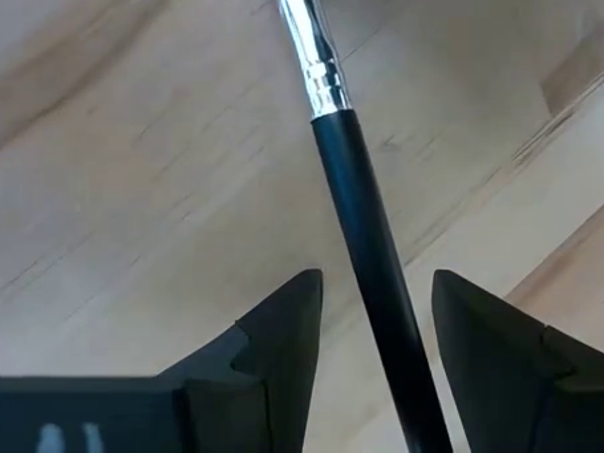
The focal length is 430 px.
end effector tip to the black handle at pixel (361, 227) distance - 0.030 m.
